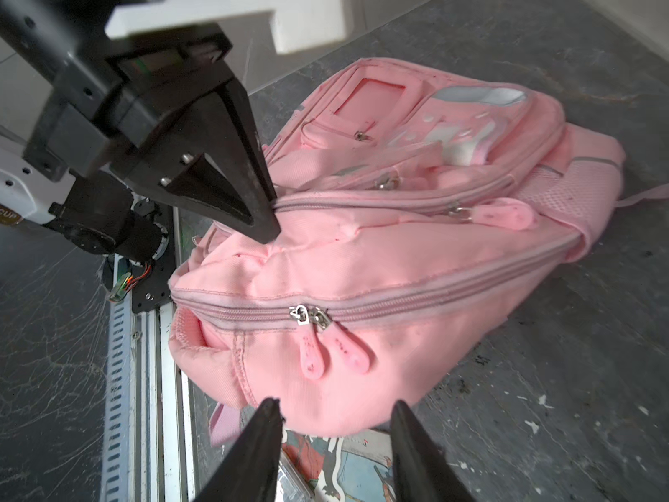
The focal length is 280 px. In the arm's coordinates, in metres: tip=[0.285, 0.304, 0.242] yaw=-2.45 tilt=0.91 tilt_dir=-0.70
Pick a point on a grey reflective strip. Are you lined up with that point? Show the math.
Grey reflective strip: pixel (589, 159)
Spot straight below the gripper: (361, 400)
Gap right in the picture ≈ 0.182 m
Gap up in the picture ≈ 0.157 m
Picture right, in the arm's axes = (cos(yaw), sin(yaw)) = (cos(-2.45), sin(-2.45)) = (-0.770, -0.638)
Picture up, in the arm's axes = (-sin(yaw), cos(yaw)) = (0.638, -0.770)
Move = gap right × picture right + gap up × picture up = 0.182 × (-0.770, -0.638) + 0.157 × (0.638, -0.770) = (-0.040, -0.237) m
Target = tip + move = (0.285, 0.304) + (-0.040, -0.237) = (0.245, 0.067) m
Distance to move = √((-0.040)² + (-0.237)²) = 0.240 m
Lined up (within 0.02 m)? 0.240 ≥ 0.02, so no
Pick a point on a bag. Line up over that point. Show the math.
Bag: pixel (441, 185)
Spot straight below the gripper: (361, 400)
Gap right in the picture ≈ 0.061 m
Gap up in the picture ≈ 0.121 m
Picture right, in the arm's axes = (cos(yaw), sin(yaw)) = (cos(-2.45), sin(-2.45)) = (-0.770, -0.638)
Picture up, in the arm's axes = (-sin(yaw), cos(yaw)) = (0.638, -0.770)
Move = gap right × picture right + gap up × picture up = 0.061 × (-0.770, -0.638) + 0.121 × (0.638, -0.770) = (0.030, -0.132) m
Target = tip + move = (0.285, 0.304) + (0.030, -0.132) = (0.315, 0.172) m
Distance to move = √(0.030² + (-0.132)²) = 0.135 m
Lined up before the move (within 0.02 m)? 0.135 ≥ 0.02, so no
